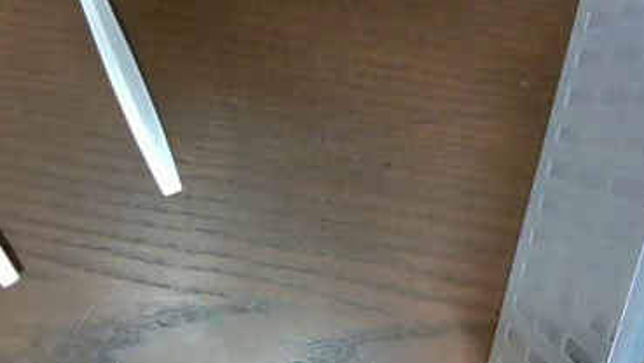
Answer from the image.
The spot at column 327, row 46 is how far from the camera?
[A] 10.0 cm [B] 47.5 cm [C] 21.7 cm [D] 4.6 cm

C

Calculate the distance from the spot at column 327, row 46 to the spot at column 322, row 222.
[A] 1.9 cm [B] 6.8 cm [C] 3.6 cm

B

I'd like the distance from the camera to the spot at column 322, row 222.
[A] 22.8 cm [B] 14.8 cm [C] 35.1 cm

A

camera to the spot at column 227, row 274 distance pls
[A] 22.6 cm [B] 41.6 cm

A

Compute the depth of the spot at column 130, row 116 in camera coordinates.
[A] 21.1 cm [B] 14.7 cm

A

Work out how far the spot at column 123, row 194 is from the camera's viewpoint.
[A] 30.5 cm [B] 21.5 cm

B

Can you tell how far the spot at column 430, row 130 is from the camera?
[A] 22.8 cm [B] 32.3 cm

A

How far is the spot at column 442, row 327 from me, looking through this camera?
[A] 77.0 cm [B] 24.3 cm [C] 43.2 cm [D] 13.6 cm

B

